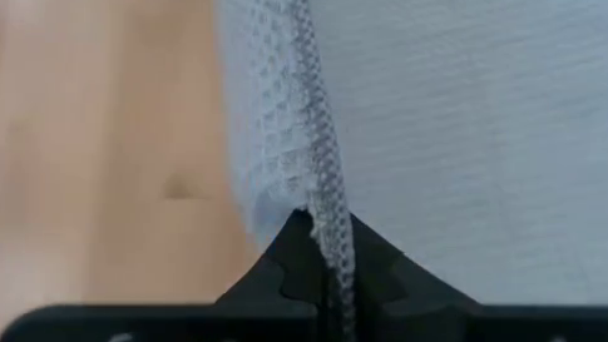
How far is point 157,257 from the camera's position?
0.244 meters

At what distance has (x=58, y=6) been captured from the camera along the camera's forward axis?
0.956 ft

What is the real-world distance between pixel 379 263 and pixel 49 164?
269 mm

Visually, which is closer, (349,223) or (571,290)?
(349,223)

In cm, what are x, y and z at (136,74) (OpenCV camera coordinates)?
(-11.5, -6.6, 27.1)

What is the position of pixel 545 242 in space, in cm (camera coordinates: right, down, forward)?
(12.7, 3.7, 21.9)

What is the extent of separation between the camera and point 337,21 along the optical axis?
0.258 metres

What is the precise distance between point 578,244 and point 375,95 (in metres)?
0.133

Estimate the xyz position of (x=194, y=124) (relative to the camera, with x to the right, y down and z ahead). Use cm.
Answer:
(-7.1, -3.0, 25.9)

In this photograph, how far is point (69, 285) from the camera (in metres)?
0.248

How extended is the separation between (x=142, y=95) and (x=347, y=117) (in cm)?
13.8

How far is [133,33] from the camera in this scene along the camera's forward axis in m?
0.278

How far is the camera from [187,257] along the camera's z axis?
0.795 ft

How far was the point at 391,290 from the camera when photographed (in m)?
0.065

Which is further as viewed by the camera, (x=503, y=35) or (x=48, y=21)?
(x=48, y=21)

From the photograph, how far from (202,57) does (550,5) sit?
0.218 m

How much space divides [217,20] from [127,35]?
0.218 ft

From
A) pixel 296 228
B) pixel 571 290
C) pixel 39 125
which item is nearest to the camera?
pixel 296 228

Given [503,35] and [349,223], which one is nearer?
[349,223]

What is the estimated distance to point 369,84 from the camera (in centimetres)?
24.7

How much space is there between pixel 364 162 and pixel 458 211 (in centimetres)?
5.8

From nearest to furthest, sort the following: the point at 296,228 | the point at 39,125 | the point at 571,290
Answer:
1. the point at 296,228
2. the point at 571,290
3. the point at 39,125

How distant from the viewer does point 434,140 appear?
9.28 inches
